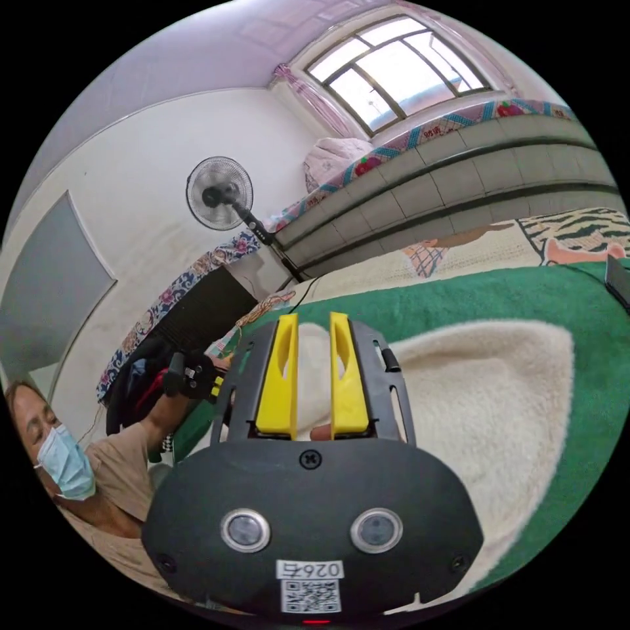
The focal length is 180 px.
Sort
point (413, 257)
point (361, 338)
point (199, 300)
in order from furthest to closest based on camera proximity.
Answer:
point (199, 300) → point (413, 257) → point (361, 338)

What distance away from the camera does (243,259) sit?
1.52m

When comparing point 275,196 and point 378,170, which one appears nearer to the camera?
point 378,170

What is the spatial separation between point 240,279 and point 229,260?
0.597ft

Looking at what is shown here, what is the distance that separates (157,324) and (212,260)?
641mm

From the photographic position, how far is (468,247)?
0.36 m

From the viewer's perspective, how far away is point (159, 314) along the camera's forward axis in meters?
1.03

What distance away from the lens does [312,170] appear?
188.6 cm

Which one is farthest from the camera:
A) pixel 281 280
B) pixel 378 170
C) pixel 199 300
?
pixel 281 280

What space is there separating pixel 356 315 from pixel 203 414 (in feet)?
2.30

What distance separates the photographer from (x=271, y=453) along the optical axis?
0.04 m

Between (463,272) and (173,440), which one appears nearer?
(463,272)

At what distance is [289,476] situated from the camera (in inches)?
1.57

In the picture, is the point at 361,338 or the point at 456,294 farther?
the point at 456,294

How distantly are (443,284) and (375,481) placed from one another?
402 millimetres

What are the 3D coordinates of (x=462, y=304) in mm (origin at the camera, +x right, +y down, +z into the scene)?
(259, -27, 264)

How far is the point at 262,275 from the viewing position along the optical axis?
5.467 feet

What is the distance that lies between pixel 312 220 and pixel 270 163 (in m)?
1.42

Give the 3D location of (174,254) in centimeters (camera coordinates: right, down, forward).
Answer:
(-114.1, -52.7, 117.5)

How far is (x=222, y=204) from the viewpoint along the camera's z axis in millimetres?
988

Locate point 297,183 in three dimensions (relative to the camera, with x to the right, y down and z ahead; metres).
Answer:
(-0.234, -1.767, 2.011)

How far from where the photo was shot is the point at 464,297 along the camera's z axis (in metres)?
0.27

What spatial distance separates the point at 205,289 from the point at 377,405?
1.48m
